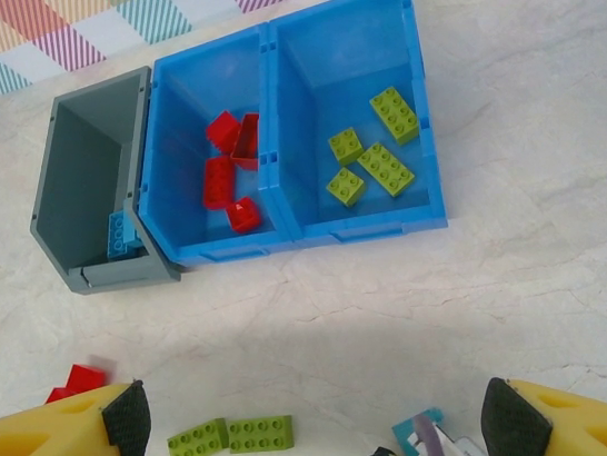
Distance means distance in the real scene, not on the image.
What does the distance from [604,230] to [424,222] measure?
164mm

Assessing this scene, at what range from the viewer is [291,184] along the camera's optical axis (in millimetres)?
438

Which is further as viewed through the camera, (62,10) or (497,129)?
(62,10)

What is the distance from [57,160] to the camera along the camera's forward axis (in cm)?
55.1

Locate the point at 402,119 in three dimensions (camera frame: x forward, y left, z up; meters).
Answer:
(0.484, -0.110, 0.119)

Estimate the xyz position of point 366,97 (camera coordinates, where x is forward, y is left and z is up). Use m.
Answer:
(0.532, -0.076, 0.158)

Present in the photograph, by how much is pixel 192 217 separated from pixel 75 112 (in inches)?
8.95

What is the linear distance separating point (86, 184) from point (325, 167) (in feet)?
1.062

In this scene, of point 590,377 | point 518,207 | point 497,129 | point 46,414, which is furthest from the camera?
point 497,129

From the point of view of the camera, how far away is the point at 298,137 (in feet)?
1.574

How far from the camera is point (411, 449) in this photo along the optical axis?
0.368m

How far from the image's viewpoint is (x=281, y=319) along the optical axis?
0.484 meters

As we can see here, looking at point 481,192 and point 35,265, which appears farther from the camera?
point 35,265

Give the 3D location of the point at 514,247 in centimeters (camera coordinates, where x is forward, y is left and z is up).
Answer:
(42.0, -20.5, -1.9)

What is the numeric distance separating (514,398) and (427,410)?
0.357 m

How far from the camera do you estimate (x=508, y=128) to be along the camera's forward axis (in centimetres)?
46.1

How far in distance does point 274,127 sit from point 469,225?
8.67 inches

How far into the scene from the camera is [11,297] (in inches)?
25.70

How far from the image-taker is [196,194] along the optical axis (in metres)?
0.547

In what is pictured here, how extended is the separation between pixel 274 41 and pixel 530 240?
331mm

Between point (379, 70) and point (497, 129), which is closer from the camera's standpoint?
point (497, 129)

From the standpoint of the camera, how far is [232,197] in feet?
1.808

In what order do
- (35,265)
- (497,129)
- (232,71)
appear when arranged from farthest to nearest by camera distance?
1. (35,265)
2. (232,71)
3. (497,129)
